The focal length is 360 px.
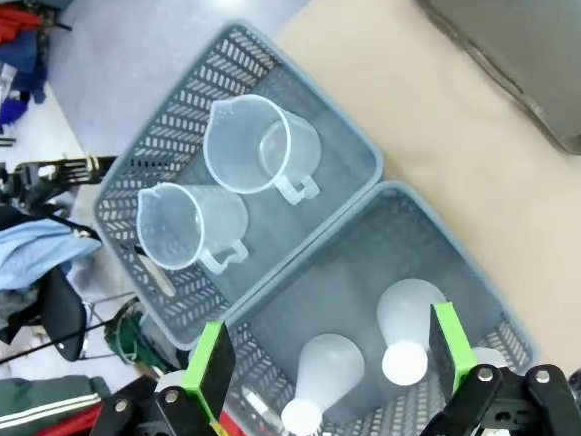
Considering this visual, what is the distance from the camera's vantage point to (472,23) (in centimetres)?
34.9

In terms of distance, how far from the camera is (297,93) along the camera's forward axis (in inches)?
17.18

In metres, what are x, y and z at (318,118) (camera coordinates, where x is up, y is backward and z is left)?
(0.121, -0.430, -0.034)

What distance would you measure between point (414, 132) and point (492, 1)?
20.1 cm

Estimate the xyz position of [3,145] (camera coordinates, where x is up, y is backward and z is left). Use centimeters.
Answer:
(57.3, -217.9, 225.8)

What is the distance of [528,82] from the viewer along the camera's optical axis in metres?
0.334

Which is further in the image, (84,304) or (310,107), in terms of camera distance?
(84,304)

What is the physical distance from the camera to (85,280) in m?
1.950

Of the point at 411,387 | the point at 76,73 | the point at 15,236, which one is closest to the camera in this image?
the point at 411,387

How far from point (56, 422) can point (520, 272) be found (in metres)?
1.265

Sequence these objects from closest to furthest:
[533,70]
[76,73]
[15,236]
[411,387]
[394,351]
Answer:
[394,351]
[533,70]
[411,387]
[15,236]
[76,73]

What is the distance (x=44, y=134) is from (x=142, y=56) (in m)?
1.002

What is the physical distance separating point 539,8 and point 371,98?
0.832 feet

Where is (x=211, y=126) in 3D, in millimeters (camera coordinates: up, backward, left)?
(92, -354, 80)

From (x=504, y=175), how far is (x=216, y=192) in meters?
0.336

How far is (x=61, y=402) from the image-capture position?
0.864 m

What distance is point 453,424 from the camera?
0.072m

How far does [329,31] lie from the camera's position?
417mm

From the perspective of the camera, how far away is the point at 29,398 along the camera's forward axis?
2.672 ft

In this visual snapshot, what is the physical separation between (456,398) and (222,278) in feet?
1.454

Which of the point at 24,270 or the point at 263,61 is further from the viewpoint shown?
the point at 24,270

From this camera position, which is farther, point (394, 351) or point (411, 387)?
point (411, 387)

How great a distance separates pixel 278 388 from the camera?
44.9 centimetres
